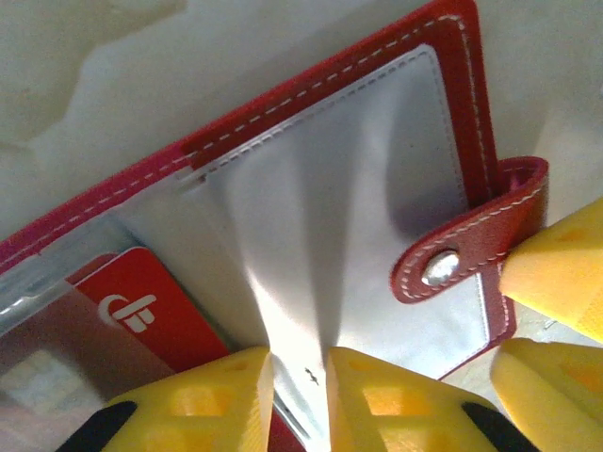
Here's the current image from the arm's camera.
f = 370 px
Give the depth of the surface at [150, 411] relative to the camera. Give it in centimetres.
Approx. 6.1 centimeters.
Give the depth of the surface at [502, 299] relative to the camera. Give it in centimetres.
Approx. 11.4 centimeters.
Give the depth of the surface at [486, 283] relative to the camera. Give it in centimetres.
Approx. 10.9 centimeters.
